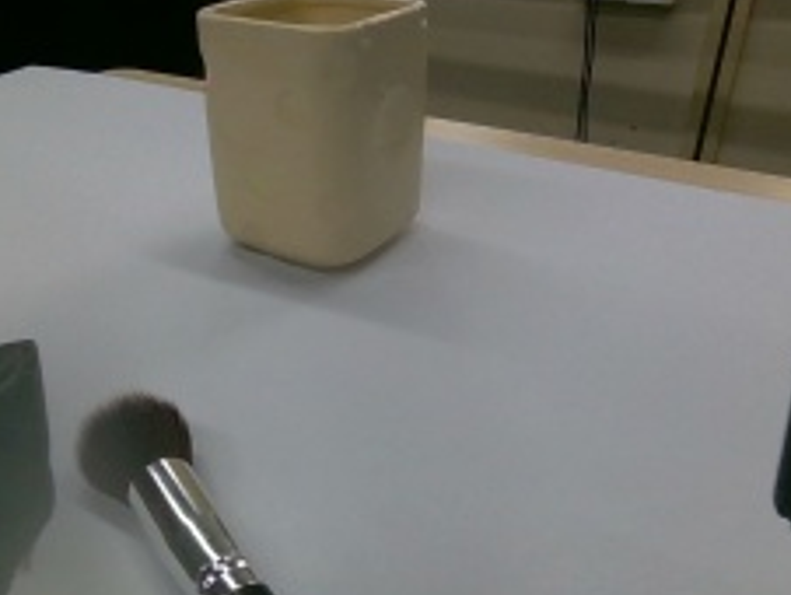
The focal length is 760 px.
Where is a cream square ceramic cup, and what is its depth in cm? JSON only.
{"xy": [313, 50], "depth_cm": 29.3}
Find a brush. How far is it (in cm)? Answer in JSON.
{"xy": [134, 439], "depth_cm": 22.0}
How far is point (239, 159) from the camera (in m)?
0.339
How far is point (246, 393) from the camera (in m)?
0.274
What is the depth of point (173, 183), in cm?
44.6
